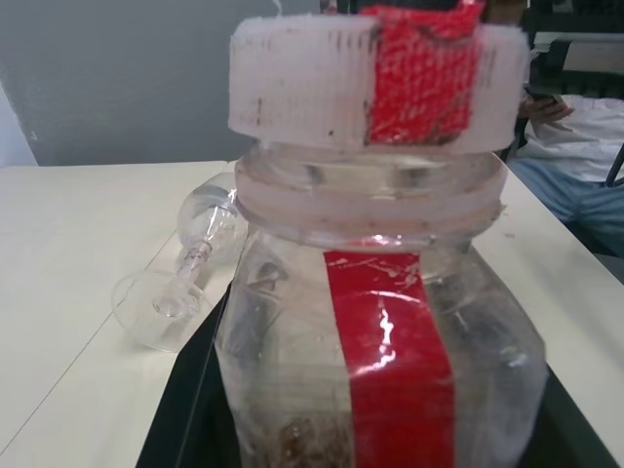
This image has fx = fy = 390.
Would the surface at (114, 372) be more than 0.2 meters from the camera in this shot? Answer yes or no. Yes.
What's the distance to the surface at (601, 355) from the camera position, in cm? 26.2 centimeters.
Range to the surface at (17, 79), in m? 0.666 meters.
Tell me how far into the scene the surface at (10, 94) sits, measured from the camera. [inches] 26.8 inches.
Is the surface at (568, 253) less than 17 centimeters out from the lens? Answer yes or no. No.
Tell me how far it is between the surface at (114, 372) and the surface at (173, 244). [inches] 6.2 inches.
